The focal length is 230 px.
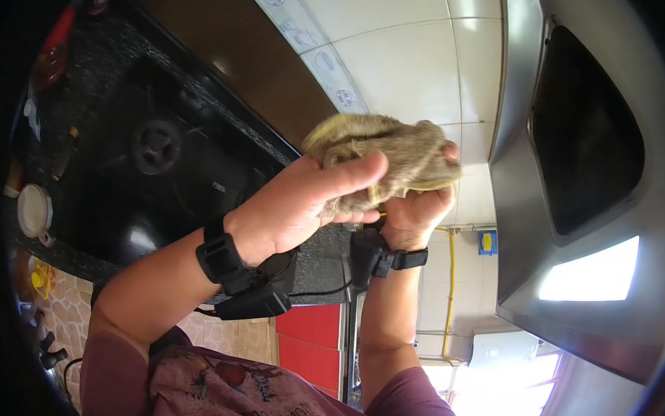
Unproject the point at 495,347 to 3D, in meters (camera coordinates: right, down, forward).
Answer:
(1.078, 0.961, 1.019)

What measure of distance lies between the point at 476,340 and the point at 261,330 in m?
1.64

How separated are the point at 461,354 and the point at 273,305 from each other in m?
1.85

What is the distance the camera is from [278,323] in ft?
5.32

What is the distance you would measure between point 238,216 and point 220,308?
0.09 m

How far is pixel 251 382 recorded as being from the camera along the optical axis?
0.19 m

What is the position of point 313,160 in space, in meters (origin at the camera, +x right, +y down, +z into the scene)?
(-0.016, -0.038, 0.180)

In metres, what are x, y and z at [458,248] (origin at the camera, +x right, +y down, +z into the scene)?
(0.955, 0.308, 1.516)

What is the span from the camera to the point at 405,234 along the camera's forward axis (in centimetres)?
25.1

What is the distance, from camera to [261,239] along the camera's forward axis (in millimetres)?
170

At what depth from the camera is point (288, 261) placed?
792 mm

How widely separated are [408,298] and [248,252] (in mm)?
215

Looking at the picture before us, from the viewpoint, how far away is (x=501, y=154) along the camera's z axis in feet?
1.76

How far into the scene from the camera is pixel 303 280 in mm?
897

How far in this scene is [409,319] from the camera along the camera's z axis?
11.11 inches

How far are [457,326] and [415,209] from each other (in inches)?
66.55

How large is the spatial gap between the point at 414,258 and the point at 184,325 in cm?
137.1

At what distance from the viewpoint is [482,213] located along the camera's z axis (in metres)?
1.31
